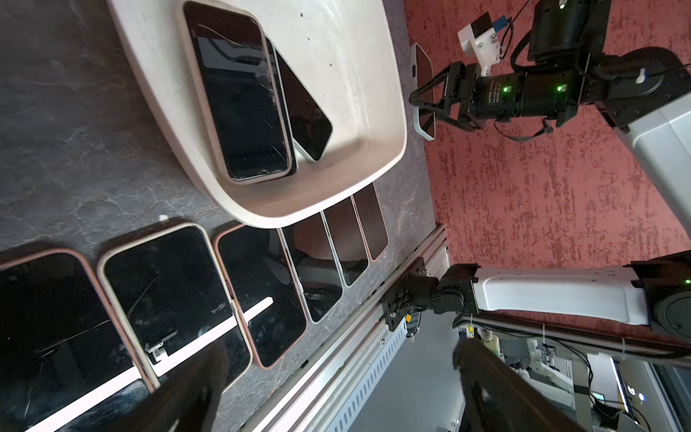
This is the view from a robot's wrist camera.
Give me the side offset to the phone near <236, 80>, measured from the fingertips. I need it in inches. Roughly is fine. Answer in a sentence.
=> Seen from the wrist camera, the phone near <236, 80> is offset from the fingertips by 4 in to the left.
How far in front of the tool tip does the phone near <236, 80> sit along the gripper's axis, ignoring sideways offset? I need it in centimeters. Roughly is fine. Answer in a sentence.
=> Measured along the approach axis, the fingertips are short of the phone near <236, 80> by 20 cm.
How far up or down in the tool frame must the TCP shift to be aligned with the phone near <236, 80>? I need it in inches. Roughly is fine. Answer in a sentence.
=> In the tool frame, the vertical correction needed to align with the phone near <236, 80> is 4 in up.
